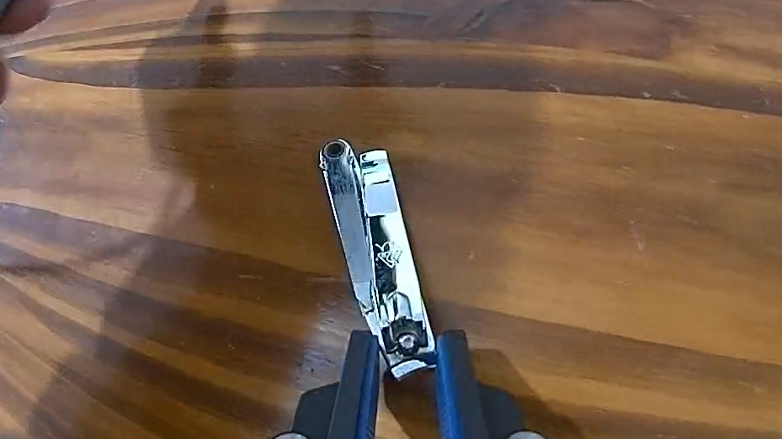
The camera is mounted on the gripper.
Q: What's the actual width across the silver nail clipper? Roughly is fine. Spell it out.
A: Two centimetres
Q: Along the viewing direction, how far away is the silver nail clipper? Roughly is fine. Spell it out.
A: Fourteen centimetres
